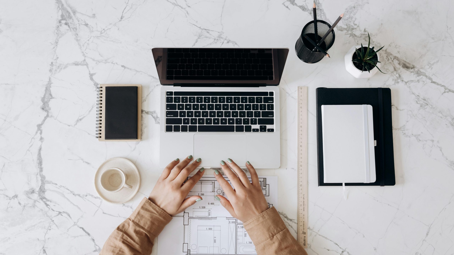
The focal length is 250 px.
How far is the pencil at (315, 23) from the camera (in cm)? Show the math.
Opposite edges: (313, 2), (317, 43)
Physical size across the view ≈ 13.9 cm
Size in pixels = sqrt((317 - 313)^2 + (43 - 2)^2) = 41 px
Distance = focal length * physical size / size in pixels = 250 * 13.9 / 41 = 84.8 cm
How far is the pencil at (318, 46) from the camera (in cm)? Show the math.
Opposite edges: (303, 34), (329, 57)
Physical size across the view ≈ 11.9 cm
Size in pixels = sqrt((329 - 303)^2 + (57 - 34)^2) = 35 px
Distance = focal length * physical size / size in pixels = 250 * 11.9 / 35 = 85.0 cm
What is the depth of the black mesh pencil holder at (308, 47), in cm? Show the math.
Opposite edges: (324, 21), (304, 62)
Physical size across the view ≈ 16.6 cm
Size in pixels = sqrt((324 - 304)^2 + (62 - 21)^2) = 46 px
Distance = focal length * physical size / size in pixels = 250 * 16.6 / 46 = 90.2 cm
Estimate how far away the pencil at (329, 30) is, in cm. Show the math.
Opposite edges: (343, 13), (314, 51)
Physical size across the view ≈ 15.5 cm
Size in pixels = sqrt((343 - 314)^2 + (51 - 13)^2) = 48 px
Distance = focal length * physical size / size in pixels = 250 * 15.5 / 48 = 80.7 cm
